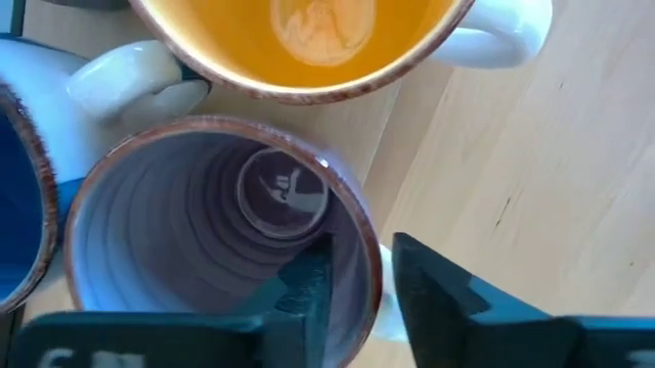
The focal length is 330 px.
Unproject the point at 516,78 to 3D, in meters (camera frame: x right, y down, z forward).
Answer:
(0.116, -0.068, 0.205)

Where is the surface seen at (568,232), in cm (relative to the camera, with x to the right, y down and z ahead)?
(16.5, 3.1, 22.7)

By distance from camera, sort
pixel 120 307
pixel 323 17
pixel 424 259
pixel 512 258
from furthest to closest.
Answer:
pixel 512 258
pixel 323 17
pixel 120 307
pixel 424 259

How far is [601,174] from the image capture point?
21.7cm

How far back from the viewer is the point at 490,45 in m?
0.095

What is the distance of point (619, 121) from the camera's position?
0.684 ft

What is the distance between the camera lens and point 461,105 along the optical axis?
0.210m

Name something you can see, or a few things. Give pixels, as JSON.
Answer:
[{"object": "lilac mug", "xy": [220, 256]}]

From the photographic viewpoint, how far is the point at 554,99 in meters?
0.207

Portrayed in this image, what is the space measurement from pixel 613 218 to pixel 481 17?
217mm

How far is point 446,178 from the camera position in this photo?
221 mm

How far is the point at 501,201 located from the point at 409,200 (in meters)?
0.062

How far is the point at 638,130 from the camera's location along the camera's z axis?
0.209 m

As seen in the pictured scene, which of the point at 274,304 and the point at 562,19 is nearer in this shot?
the point at 274,304

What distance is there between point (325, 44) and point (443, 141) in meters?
0.101

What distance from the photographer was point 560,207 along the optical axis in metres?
0.223

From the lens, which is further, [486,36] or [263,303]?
[486,36]

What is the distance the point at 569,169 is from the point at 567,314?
0.110 metres
